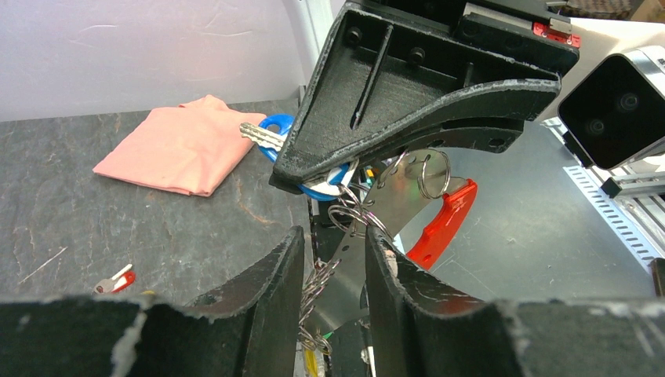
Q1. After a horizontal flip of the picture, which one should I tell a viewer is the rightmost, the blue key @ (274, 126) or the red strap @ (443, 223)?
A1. the blue key

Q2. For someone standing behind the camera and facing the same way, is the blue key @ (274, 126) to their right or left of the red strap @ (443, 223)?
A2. left

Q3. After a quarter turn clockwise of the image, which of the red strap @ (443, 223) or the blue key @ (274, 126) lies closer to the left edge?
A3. the red strap

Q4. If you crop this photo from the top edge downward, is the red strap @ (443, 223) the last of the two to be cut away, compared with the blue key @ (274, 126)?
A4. yes

